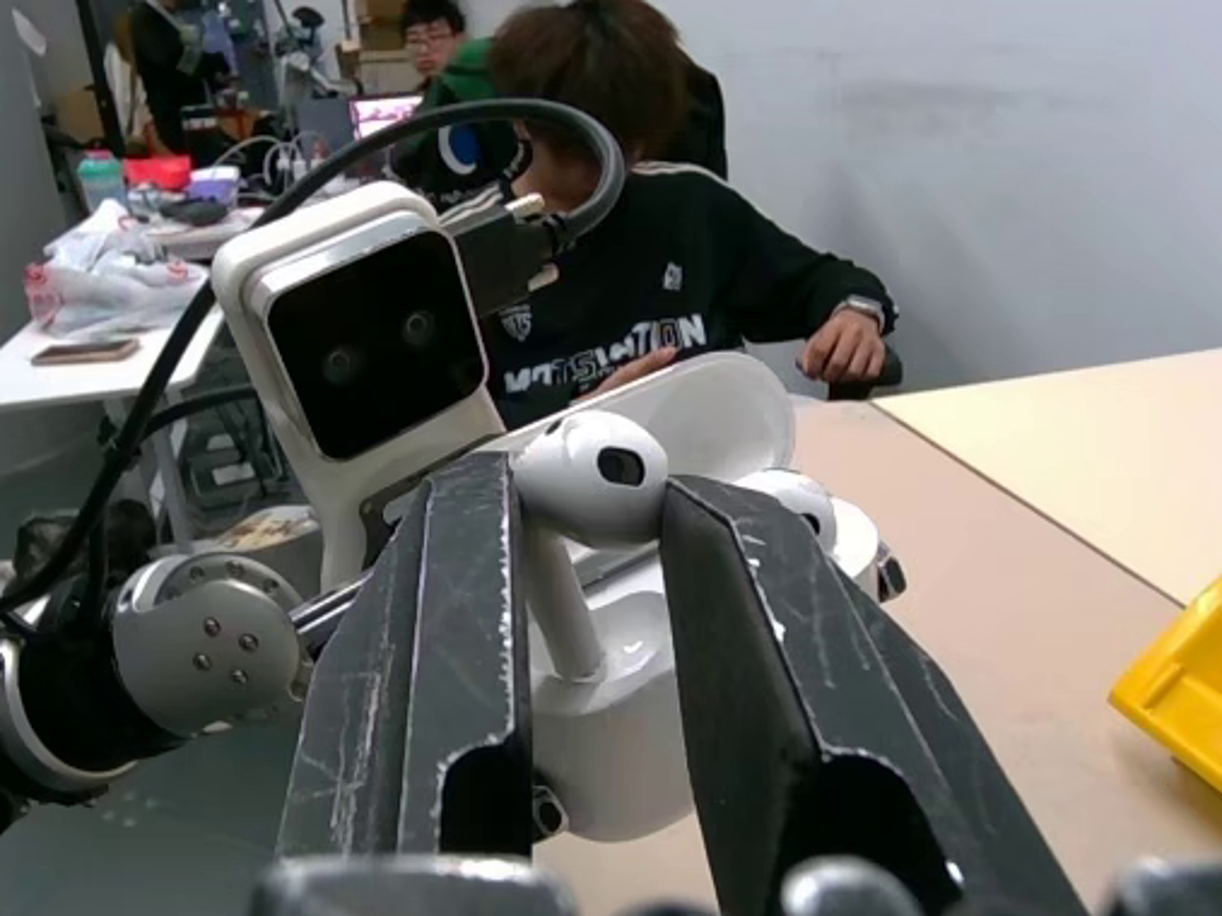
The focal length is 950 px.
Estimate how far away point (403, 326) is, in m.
0.19
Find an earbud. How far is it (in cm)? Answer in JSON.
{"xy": [594, 473], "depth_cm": 9.7}
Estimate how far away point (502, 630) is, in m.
0.07
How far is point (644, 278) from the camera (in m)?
1.09
